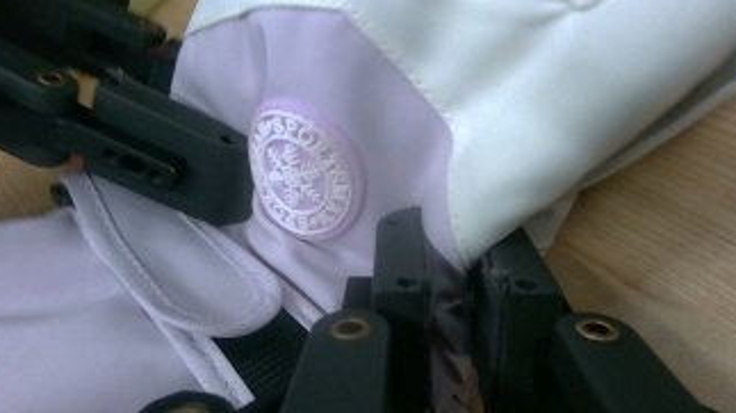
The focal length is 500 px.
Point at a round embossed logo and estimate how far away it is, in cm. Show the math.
Location: (301, 156)
Edge pixels: (282, 103), (326, 235)
Span in pixels = √((326 - 282)² + (235 - 103)²) = 139 px
Actual span ≈ 2.7 cm
Depth = focal length · actual span / span in pixels = 500 · 2.7 / 139 = 9.7 cm
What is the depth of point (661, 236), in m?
0.119
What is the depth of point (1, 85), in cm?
10.0
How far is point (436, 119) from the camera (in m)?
0.089
